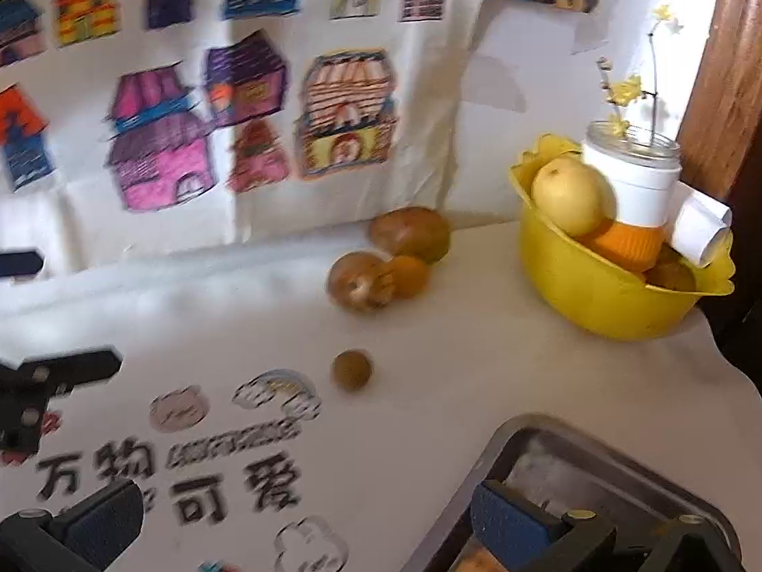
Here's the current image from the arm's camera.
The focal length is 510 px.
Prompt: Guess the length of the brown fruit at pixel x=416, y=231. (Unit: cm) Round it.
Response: Approx. 7cm.

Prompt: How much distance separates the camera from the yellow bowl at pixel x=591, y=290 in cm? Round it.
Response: Approx. 33cm.

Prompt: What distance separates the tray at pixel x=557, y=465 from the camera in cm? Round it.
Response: Approx. 31cm.

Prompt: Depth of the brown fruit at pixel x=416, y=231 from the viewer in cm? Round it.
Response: Approx. 40cm.

